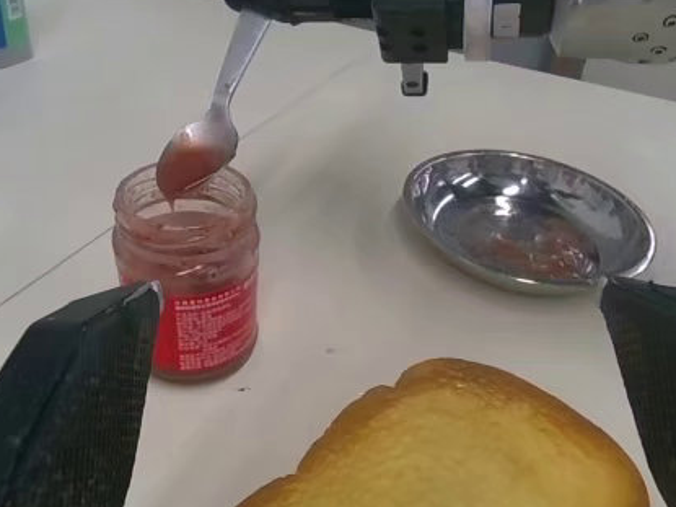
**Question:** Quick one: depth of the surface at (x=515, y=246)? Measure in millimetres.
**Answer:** Roughly 361 mm

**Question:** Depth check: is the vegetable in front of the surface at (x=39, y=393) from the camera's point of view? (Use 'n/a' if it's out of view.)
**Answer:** n/a

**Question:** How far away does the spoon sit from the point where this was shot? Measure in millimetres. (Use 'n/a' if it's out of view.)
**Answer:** Roughly 253 mm

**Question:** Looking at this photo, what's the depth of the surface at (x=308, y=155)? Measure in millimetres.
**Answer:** Roughly 432 mm

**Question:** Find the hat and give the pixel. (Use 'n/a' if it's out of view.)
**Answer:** n/a

